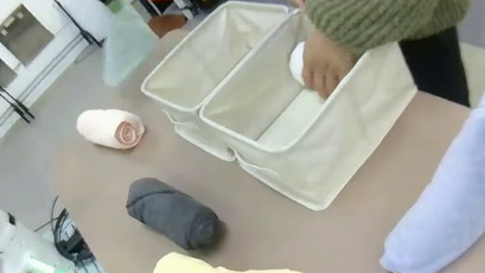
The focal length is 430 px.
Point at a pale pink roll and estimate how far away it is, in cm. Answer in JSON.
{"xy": [110, 127], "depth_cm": 96.9}
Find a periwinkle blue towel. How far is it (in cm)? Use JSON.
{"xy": [458, 207], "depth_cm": 41.6}
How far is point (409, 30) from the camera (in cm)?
50.0
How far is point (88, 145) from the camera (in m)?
1.142
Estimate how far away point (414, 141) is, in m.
0.596
